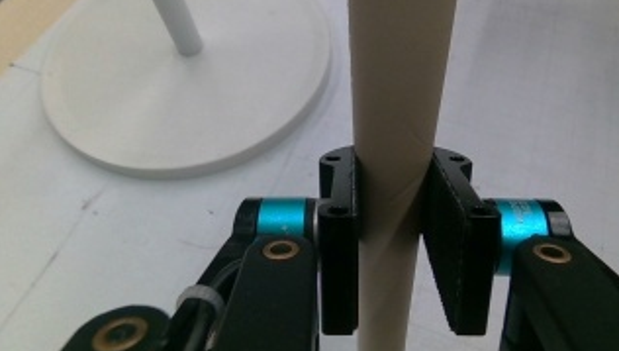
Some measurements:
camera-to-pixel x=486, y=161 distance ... 26.9 cm
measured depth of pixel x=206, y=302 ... 6.7 cm
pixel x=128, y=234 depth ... 26.2 cm
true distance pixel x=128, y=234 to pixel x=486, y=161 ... 22.7 cm
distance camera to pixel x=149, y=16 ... 33.8 cm
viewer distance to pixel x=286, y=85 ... 29.6 cm
